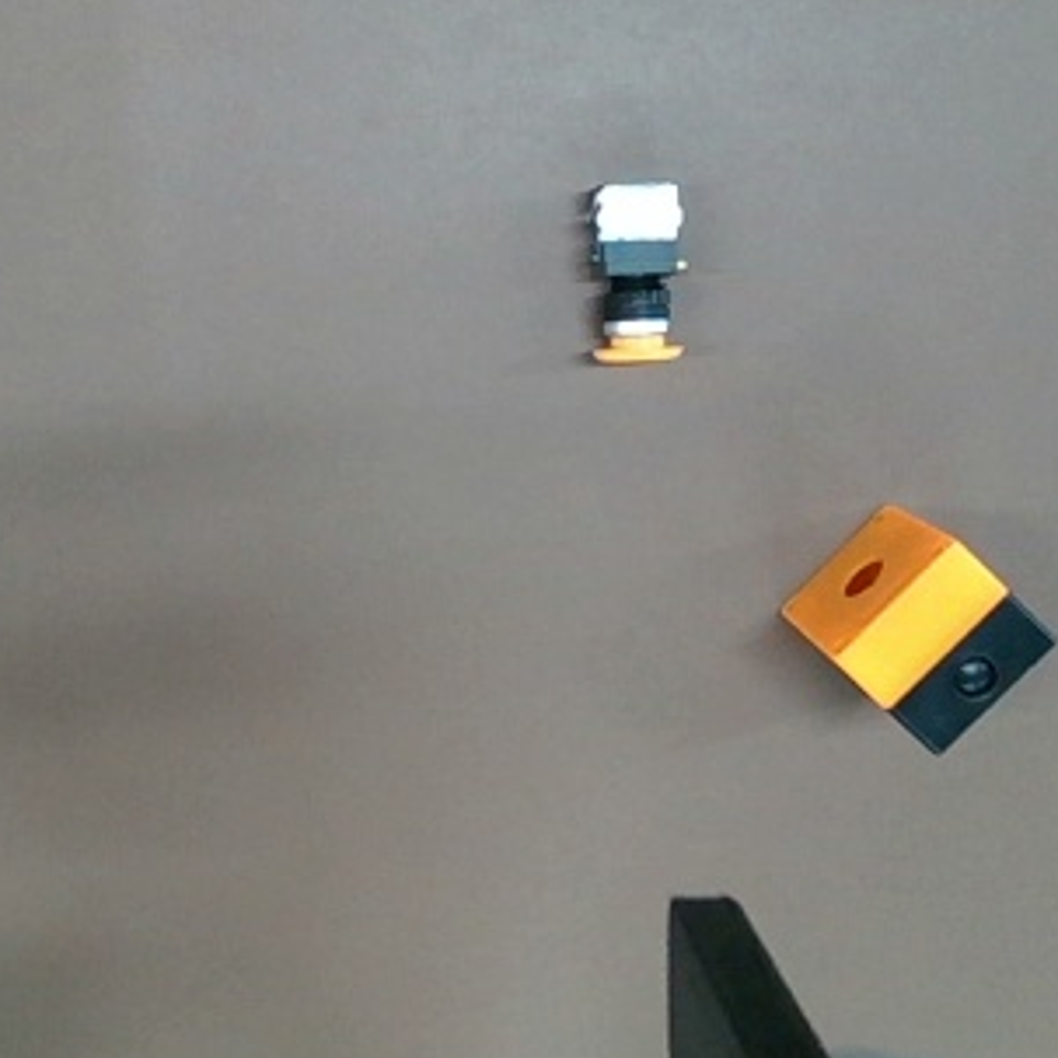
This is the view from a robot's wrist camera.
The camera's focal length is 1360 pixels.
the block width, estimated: 9.0 centimetres
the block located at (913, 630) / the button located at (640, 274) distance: 18.6 centimetres
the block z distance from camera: 55.7 centimetres
